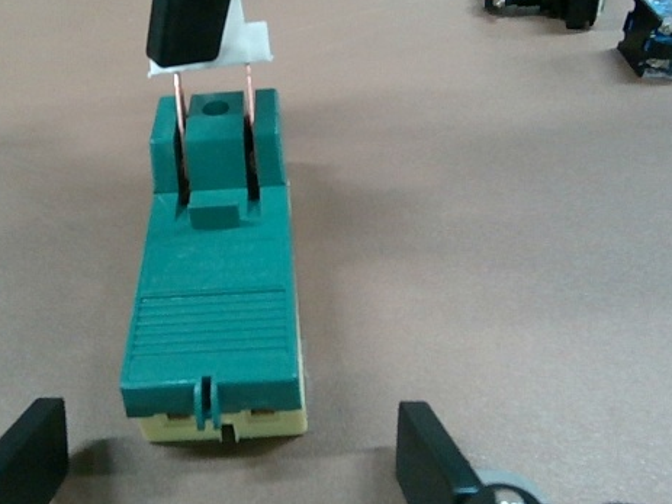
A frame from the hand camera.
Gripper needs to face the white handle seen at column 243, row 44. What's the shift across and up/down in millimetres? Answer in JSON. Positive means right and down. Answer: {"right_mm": 2, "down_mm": -117}
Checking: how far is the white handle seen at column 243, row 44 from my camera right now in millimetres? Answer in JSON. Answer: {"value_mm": 183}
